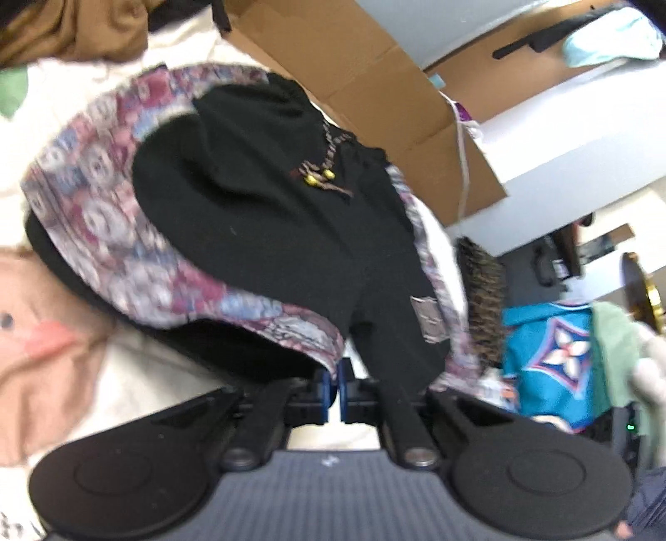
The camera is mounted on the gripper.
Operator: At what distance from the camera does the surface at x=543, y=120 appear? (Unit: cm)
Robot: around 60.0 centimetres
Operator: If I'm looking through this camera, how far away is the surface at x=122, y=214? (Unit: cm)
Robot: around 17.5 centimetres
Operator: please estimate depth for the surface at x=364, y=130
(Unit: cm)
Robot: around 61.5 centimetres
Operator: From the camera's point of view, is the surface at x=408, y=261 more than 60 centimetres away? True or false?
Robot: false
